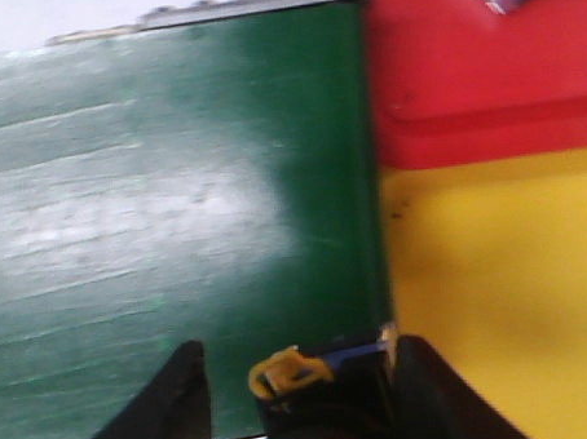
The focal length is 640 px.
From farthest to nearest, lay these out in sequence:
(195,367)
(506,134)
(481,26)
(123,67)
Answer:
(481,26)
(506,134)
(123,67)
(195,367)

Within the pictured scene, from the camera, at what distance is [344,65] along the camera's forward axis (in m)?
0.225

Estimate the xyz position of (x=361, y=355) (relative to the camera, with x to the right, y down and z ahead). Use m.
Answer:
(0.013, 0.026, 0.122)

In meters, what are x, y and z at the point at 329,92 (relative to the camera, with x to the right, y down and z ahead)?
(0.013, -0.045, 0.225)

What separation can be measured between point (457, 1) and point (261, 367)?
0.221m

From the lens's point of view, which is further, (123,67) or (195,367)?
(123,67)

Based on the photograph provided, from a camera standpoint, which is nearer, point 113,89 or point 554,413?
point 113,89

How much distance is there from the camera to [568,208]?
11.56 inches

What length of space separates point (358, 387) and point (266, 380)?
2.0 centimetres

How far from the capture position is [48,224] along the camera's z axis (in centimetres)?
22.7

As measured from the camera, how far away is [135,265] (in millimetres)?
228

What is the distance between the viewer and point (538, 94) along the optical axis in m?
0.292

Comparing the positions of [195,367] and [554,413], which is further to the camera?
[554,413]

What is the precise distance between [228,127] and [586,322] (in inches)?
7.52

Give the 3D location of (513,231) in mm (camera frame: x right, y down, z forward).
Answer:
(102, 6, 295)

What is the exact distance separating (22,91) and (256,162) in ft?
0.280

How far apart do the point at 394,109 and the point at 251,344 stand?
130 millimetres

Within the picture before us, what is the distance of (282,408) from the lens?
0.129 meters

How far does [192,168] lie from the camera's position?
8.89 inches

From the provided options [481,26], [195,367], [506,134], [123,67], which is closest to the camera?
[195,367]

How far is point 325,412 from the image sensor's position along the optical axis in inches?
4.88

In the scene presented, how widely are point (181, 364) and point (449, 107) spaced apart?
224 millimetres

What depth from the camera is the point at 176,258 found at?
22.7cm
